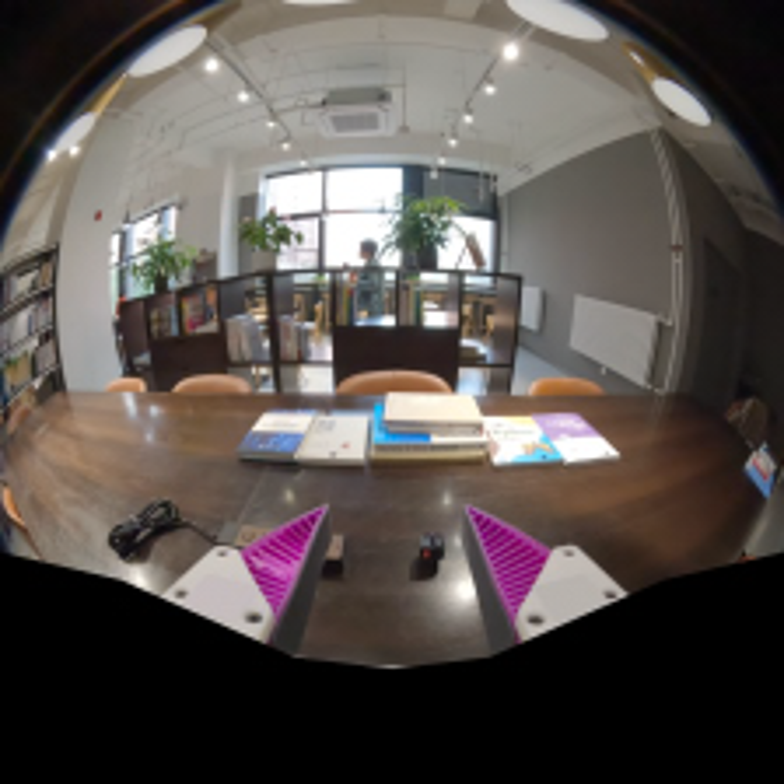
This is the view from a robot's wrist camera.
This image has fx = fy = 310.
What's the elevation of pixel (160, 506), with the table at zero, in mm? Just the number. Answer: 24
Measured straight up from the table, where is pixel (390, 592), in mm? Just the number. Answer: 0
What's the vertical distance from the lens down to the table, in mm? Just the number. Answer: 411
